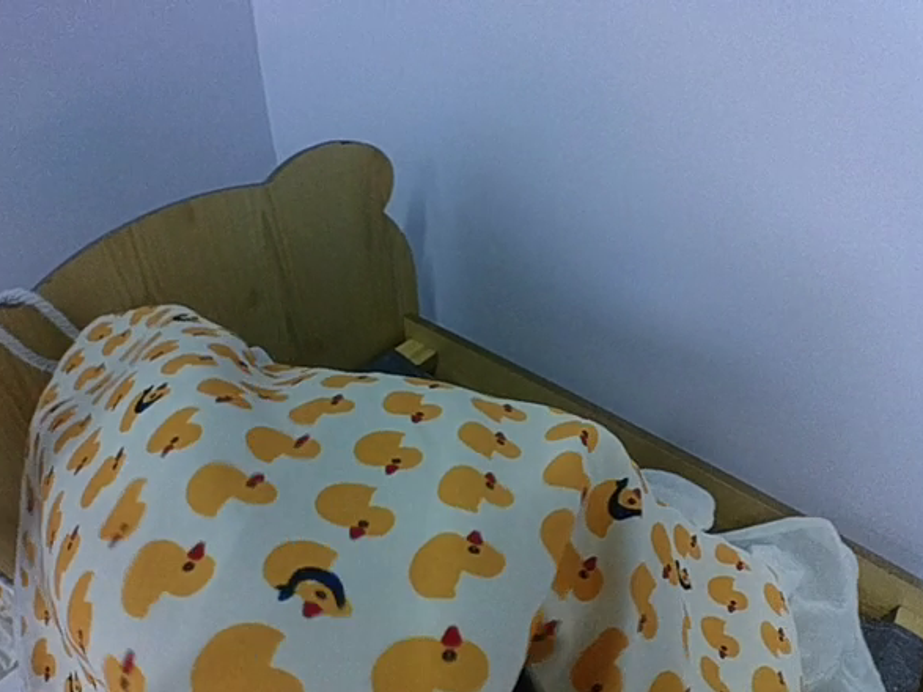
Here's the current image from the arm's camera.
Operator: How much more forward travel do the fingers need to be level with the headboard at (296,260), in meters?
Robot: 0.278 meters
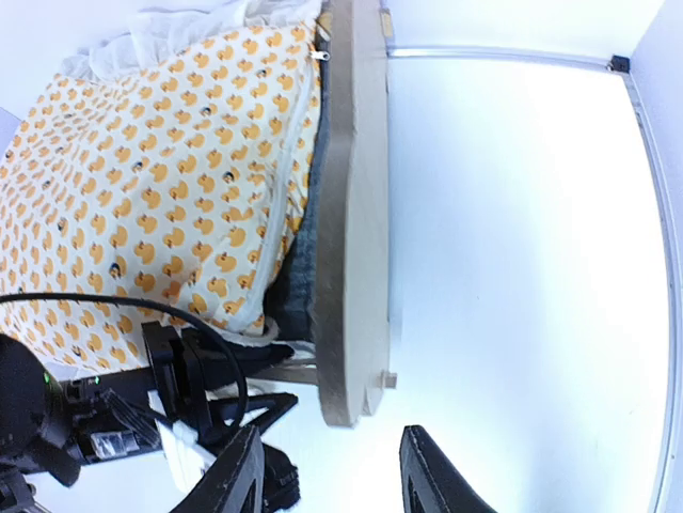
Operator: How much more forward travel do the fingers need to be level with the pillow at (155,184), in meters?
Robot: 0.193 meters
